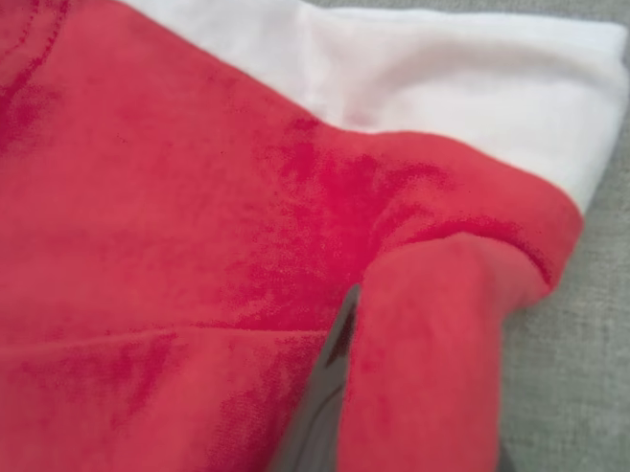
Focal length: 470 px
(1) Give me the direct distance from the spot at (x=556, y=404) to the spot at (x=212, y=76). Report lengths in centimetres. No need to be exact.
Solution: 13 centimetres
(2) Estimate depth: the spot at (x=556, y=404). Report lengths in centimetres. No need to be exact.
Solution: 8 centimetres
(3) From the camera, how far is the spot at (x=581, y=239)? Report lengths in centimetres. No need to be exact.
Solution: 10 centimetres
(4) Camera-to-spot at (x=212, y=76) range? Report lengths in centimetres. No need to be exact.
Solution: 15 centimetres
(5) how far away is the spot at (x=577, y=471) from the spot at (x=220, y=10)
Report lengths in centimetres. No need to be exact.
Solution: 16 centimetres
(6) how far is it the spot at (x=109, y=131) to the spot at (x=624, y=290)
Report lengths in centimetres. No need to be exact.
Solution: 14 centimetres
